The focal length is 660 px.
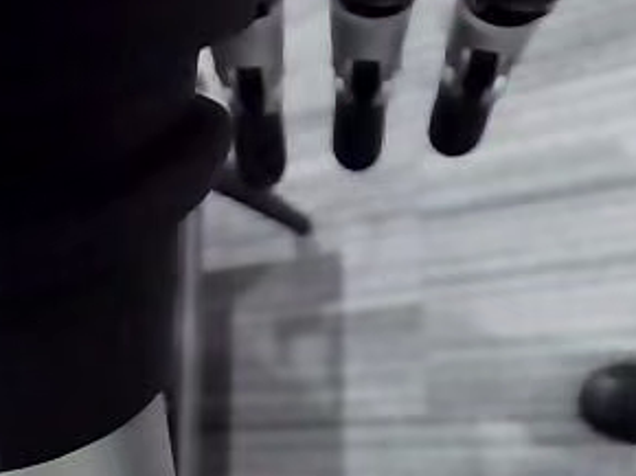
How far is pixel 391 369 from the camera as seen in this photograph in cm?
64.7

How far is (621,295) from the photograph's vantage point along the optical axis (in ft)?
1.83

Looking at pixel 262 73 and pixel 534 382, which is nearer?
pixel 262 73

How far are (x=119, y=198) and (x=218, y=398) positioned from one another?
71.1 cm

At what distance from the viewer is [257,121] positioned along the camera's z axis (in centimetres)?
13.7

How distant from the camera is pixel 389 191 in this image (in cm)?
68.5

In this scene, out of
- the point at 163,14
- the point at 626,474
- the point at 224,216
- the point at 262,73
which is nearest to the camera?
the point at 163,14

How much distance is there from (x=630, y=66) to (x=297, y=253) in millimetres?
380

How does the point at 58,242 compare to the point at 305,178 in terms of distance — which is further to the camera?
the point at 305,178

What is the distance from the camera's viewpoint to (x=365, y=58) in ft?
0.42

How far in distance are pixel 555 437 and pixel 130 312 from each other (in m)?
0.57

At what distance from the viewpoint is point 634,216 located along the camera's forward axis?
56.4cm

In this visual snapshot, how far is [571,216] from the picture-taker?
590 millimetres

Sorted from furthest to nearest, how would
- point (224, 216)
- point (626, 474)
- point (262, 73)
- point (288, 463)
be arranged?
point (224, 216)
point (288, 463)
point (626, 474)
point (262, 73)

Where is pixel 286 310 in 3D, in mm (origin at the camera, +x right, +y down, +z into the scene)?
(-33, 79, 718)

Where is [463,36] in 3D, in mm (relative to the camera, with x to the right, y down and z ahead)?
(25, -35, 113)

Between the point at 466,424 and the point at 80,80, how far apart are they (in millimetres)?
602

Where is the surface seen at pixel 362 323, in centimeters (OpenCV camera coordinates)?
(4.8, 8.8, 67.1)

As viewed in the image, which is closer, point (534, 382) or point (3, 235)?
point (3, 235)

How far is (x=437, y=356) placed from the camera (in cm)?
62.6

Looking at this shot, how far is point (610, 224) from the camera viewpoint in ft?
1.88

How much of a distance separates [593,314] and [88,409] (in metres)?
0.57

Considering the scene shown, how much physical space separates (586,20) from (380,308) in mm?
342
